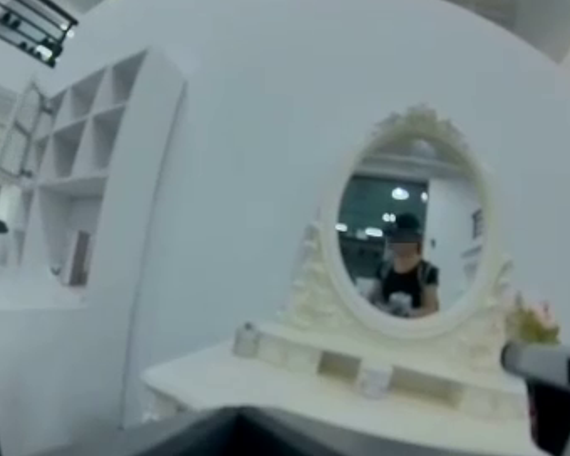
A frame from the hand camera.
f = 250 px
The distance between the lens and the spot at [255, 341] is 62 cm.
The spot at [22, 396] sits 40 cm from the camera.
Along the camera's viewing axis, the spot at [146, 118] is 94 cm out.
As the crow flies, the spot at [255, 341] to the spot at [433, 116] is 86 cm.
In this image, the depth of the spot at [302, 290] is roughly 74 cm.
